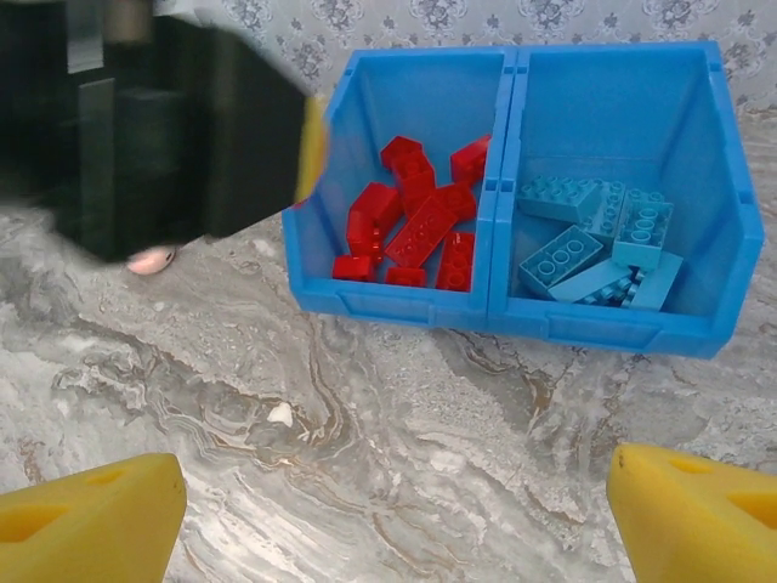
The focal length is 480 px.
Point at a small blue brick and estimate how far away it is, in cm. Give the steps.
Pixel: (573, 249)
Edge pixels: (526, 286), (589, 236)
Size in pixels = sqrt((589 - 526)^2 + (286 - 236)^2) = 80 px
True size: about 6.9 cm
Depth = focal length * true size / size in pixels = 480 * 6.9 / 80 = 41.4 cm
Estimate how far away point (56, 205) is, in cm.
11.6
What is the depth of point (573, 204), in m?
0.388
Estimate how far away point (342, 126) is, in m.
0.415
